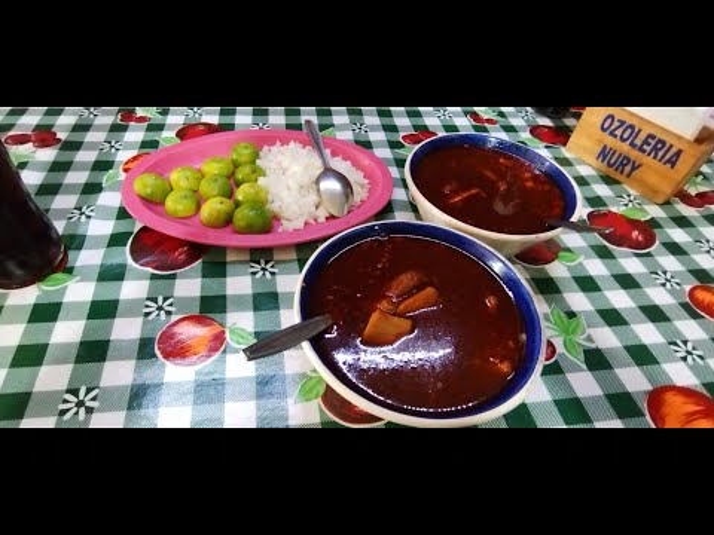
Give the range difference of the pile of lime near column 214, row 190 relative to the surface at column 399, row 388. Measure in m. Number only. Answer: 0.163
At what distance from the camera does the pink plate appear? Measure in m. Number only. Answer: 0.634
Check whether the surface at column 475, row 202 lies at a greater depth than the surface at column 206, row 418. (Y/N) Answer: Y
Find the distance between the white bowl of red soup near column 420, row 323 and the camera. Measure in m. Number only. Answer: 0.436
